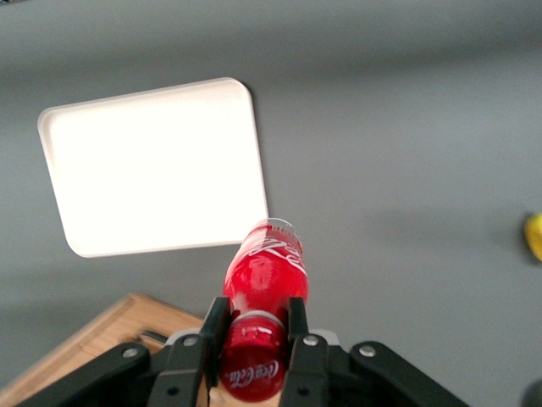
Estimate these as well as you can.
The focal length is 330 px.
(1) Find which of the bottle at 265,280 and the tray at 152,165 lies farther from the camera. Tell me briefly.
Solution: Looks like the tray.
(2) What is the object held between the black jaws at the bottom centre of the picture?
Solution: It is a red Coca-Cola bottle.
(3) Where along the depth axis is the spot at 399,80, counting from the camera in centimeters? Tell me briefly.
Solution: Maybe 49.9 centimetres.
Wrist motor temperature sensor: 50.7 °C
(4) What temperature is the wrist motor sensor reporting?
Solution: 50.7 °C
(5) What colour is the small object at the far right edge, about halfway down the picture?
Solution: Yellow
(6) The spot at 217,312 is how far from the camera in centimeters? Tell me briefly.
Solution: About 13.5 centimetres.
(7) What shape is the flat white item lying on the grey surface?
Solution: A rectangle with rounded corners
